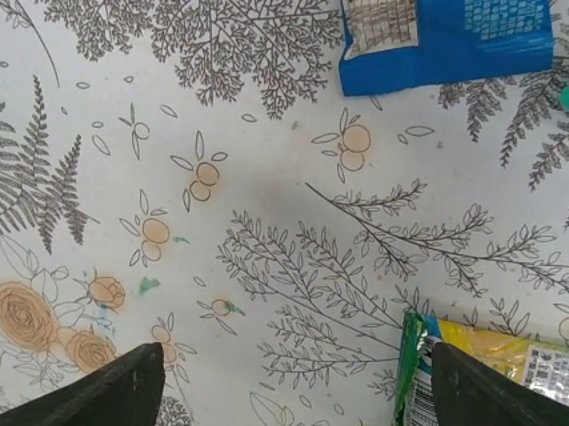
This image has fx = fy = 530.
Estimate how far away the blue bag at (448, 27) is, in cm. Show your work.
Actual size ≈ 6.0 cm
Endpoints: (346, 29), (551, 26)
Apparent size = √((551 - 346)² + (29 - 26)²) = 205 px
Distance = focal length · actual size / apparent size = 530 · 6.0 / 205 = 15.5 cm
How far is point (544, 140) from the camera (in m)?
0.17
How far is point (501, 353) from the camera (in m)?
0.19
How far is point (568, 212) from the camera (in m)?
0.18
